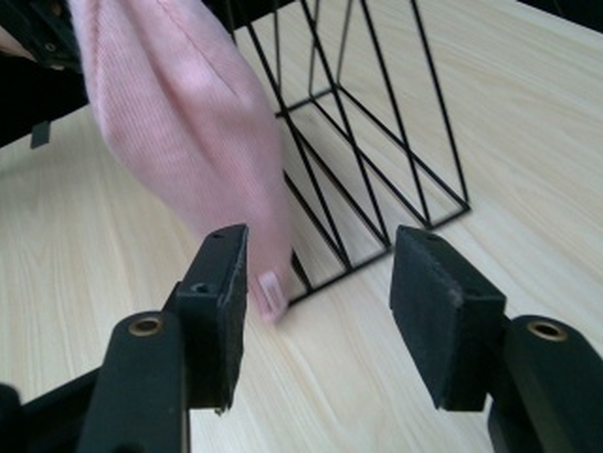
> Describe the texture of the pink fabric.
fine ribbed knit
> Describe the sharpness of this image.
slightly soft and grainy
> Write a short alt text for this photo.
A pink knitted item hangs beside a black wire rack on a pale wood-grain surface, with dark gripper jaws in front.
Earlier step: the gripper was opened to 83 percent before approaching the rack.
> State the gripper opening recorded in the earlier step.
83 percent
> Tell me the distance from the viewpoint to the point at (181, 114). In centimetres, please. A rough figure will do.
18 centimeters
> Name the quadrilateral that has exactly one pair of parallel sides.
trapezoid (trapezium in British English)
